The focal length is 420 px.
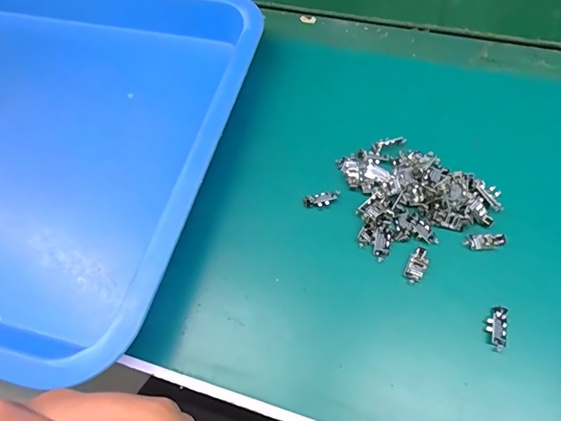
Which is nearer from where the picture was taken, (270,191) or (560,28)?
(270,191)

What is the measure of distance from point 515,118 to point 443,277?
15.4 centimetres

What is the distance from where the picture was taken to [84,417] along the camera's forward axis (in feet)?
0.50

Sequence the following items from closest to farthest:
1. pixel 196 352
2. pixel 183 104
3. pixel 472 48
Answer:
pixel 196 352, pixel 472 48, pixel 183 104

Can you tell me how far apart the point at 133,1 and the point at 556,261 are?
0.44 m

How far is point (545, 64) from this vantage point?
36.0cm

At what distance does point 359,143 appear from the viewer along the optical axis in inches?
12.77

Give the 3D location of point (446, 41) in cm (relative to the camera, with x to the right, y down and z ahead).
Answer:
(15.3, -15.5, 38.3)

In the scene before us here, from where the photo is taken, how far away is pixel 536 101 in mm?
342

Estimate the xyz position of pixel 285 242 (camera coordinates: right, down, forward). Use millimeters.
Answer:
(3, 23, 293)

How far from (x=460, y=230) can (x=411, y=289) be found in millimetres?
53

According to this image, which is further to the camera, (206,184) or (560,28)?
(560,28)

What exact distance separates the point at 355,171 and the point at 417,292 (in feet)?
0.32

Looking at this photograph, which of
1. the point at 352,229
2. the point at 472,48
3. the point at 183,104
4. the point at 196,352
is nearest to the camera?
the point at 196,352

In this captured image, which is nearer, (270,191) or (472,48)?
(270,191)

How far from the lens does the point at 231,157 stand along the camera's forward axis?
30.4cm

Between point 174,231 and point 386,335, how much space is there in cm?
15.6

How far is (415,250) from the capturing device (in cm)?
28.2

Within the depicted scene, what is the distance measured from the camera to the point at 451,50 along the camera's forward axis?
1.239 feet

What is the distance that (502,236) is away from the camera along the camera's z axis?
281 mm

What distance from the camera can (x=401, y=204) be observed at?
0.967 feet

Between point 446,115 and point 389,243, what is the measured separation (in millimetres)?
126

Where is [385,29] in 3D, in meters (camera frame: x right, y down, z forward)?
(0.100, -0.172, 0.395)
